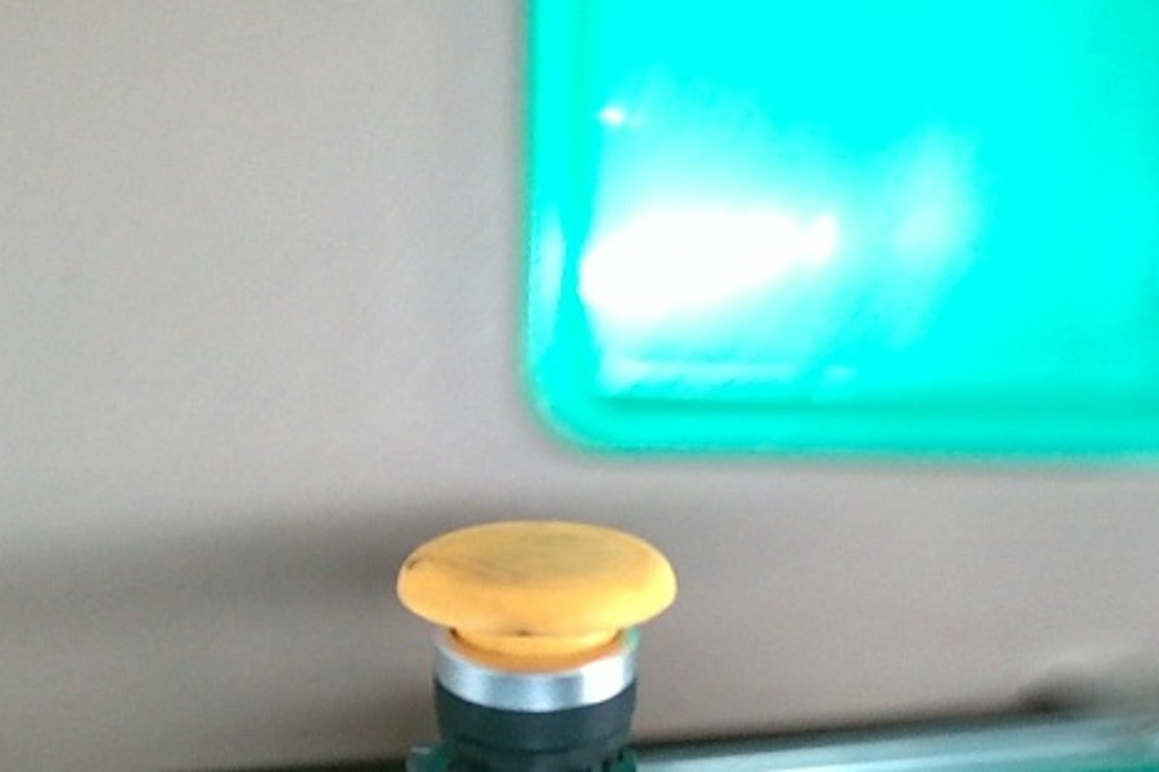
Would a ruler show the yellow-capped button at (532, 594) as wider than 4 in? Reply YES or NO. NO
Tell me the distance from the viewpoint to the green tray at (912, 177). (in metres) Approx. 0.321 m
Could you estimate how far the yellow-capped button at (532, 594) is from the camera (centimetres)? Approx. 13.4 cm
